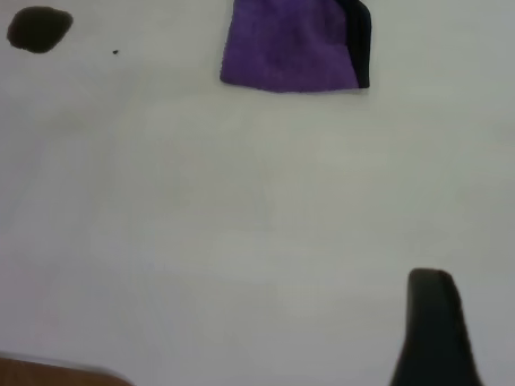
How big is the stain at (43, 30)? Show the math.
Physical size ≈ 4.7 cm
Edge pixels: (12, 21), (64, 36)
Size in pixels = √((64 − 12)² + (36 − 21)²) = 54 px
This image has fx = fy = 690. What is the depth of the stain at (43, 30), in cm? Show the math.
Depth = focal length × physical size / size in pixels = 690 × 4.7 / 54 = 60.1 cm
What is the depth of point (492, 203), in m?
0.52
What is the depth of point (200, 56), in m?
0.57
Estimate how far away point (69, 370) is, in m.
0.44
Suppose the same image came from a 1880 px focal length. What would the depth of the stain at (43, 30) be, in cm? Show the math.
Depth = focal length × physical size / size in pixels = 1880 × 4.7 / 54 = 163.6 cm
